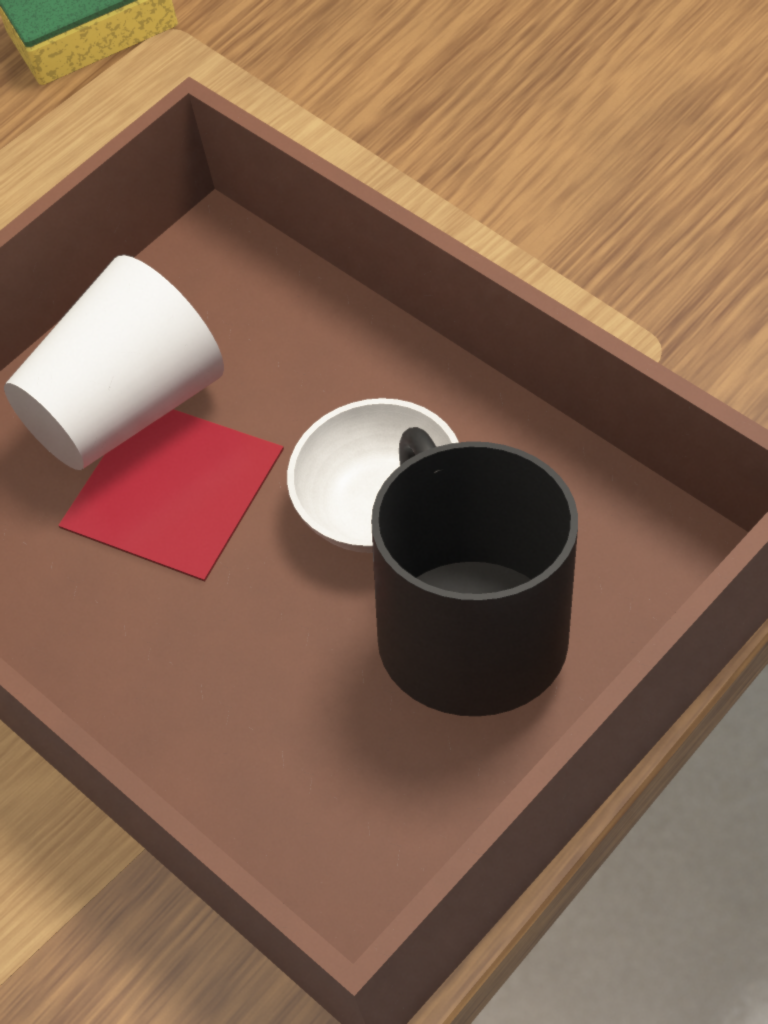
The z-distance from the camera to the tile @ (x=173, y=492) is 90.6 cm.
The actual distance between the surface at (x=205, y=312) and the cup @ (x=113, y=364) is close to 10.8 cm.
The camera is separated from the cup @ (x=113, y=364) by 87.3 cm.
Seen from the camera, the mug @ (x=473, y=547) lies at a depth of 83.8 cm.
The surface at (x=410, y=675) and the tile @ (x=173, y=492) are 18.0 cm apart.
